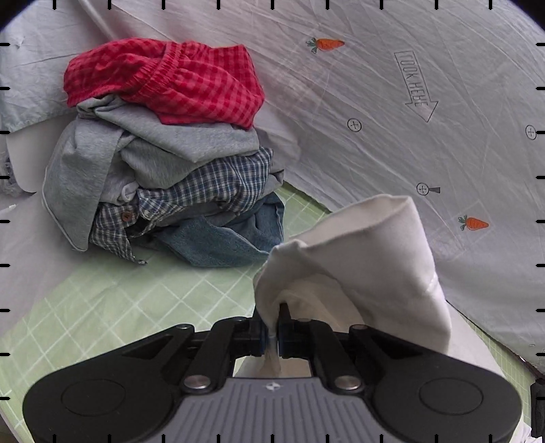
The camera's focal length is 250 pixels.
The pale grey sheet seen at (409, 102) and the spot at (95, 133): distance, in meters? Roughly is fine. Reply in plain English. In the real scene, the pale grey sheet seen at (409, 102) and the spot at (95, 133) are separated by 0.50 m, point to point.
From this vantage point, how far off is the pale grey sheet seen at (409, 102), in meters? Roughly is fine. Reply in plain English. In this image, the depth of the pale grey sheet seen at (409, 102) is roughly 0.37 m.
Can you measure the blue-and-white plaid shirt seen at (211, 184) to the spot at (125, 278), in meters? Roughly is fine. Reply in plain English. The spot at (125, 278) lies at a distance from the blue-and-white plaid shirt seen at (211, 184) of about 0.17 m.
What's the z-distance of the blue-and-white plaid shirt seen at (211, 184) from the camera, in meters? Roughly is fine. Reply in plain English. The camera's distance to the blue-and-white plaid shirt seen at (211, 184) comes out to 0.29 m.
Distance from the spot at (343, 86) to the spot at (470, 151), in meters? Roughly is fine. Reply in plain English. Between the spot at (470, 151) and the spot at (343, 86), the distance is 0.28 m.
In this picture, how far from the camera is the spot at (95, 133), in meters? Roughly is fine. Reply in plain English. The camera's distance to the spot at (95, 133) comes out to 0.21 m.
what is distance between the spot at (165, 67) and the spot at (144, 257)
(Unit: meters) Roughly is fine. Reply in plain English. The estimated distance from the spot at (144, 257) to the spot at (165, 67) is 0.25 m.
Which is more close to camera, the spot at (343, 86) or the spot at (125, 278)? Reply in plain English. In the comparison between the spot at (343, 86) and the spot at (125, 278), the closer to the camera is the spot at (125, 278).
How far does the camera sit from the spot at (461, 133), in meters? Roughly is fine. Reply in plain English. The z-distance from the camera to the spot at (461, 133) is 0.34 m.
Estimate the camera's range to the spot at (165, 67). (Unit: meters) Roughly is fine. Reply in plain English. The z-distance from the camera to the spot at (165, 67) is 0.21 m.
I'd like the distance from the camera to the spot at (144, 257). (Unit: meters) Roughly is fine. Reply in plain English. The z-distance from the camera to the spot at (144, 257) is 0.33 m.
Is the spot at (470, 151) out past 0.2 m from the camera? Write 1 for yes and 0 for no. 1
